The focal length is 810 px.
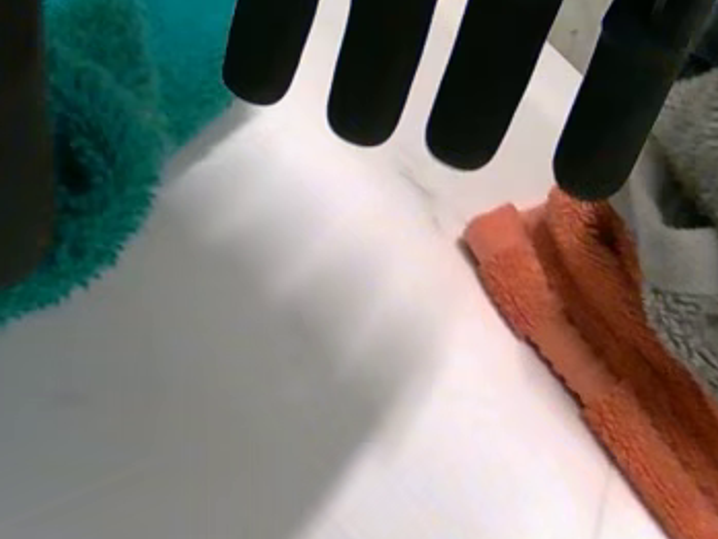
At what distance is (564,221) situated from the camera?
0.28 metres

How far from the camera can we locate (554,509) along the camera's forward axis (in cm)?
22.7

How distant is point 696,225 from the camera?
231mm

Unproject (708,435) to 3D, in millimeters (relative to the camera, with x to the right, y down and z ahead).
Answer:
(108, 51, 260)

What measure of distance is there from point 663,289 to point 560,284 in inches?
1.95

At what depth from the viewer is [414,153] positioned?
30.3 centimetres

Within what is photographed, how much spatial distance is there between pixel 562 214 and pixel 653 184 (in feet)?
0.14

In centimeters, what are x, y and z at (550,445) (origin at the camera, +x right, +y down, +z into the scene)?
(5.6, 5.1, 24.2)

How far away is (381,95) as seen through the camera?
0.474 feet

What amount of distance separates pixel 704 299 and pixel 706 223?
2.1cm

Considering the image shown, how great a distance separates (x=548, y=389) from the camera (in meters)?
0.26

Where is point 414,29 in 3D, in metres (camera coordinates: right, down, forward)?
(0.009, -0.041, 0.139)

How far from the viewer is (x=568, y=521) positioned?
22.8cm

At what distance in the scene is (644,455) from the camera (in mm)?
257

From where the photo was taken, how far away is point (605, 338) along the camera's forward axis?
27.0 cm

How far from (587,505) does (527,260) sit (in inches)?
3.22

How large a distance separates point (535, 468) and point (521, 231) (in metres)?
0.09
